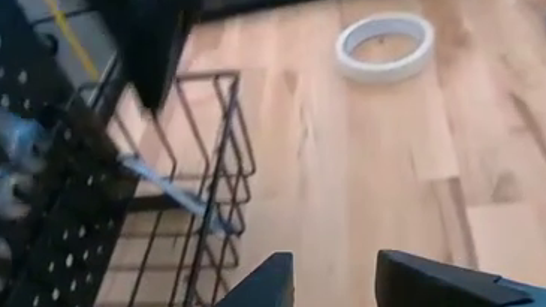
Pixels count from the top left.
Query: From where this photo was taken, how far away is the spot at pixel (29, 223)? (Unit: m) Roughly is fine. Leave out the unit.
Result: 0.32
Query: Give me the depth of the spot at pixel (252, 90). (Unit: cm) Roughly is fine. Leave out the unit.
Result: 54
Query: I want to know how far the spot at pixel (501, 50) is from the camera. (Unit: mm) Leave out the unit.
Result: 471
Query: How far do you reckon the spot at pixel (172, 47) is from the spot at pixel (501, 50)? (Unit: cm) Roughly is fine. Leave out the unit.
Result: 35
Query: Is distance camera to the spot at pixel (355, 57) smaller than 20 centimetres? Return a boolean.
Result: false
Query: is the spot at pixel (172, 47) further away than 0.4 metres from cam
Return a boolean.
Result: false
